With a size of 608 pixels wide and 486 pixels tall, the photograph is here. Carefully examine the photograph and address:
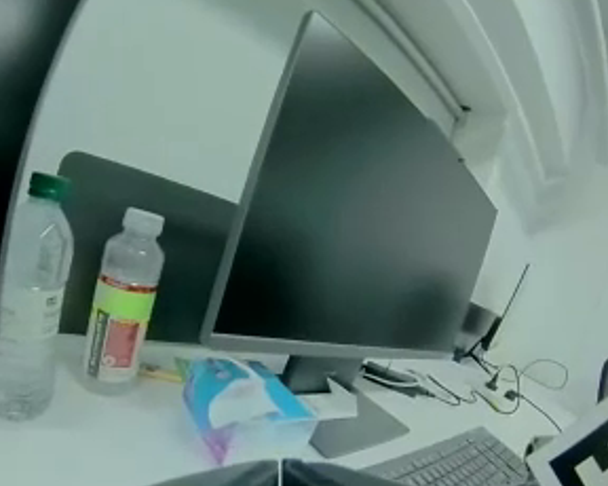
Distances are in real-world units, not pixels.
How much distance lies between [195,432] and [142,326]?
0.423 ft

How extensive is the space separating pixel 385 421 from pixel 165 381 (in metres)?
0.35

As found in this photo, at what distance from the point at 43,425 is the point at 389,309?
420 mm

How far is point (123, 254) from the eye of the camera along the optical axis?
284 mm

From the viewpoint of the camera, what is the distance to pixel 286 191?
0.926 feet

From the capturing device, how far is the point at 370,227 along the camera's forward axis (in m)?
0.36

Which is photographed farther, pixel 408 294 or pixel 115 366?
pixel 408 294

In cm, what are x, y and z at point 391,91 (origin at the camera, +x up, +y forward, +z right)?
(17.1, 35.1, 9.8)

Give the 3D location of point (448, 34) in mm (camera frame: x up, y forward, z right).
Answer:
(696, 962, 475)

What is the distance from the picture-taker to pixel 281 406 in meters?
0.30

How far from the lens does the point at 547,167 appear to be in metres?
1.77

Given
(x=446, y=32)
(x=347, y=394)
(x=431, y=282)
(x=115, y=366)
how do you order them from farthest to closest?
(x=446, y=32) → (x=431, y=282) → (x=347, y=394) → (x=115, y=366)

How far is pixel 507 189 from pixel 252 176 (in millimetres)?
1525

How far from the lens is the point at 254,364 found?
0.36m

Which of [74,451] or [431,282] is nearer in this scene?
[74,451]

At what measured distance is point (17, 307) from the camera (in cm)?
19.0

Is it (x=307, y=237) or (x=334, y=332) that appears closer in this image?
(x=307, y=237)

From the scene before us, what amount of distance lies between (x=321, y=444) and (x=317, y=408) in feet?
0.27

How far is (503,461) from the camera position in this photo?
413 mm

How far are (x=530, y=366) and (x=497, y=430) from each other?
4.821ft

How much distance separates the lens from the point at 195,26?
63.7 centimetres

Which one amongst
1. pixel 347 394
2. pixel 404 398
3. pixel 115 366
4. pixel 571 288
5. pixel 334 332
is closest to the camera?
pixel 115 366

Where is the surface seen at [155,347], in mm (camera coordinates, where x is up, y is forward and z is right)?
(-154, 434, -227)
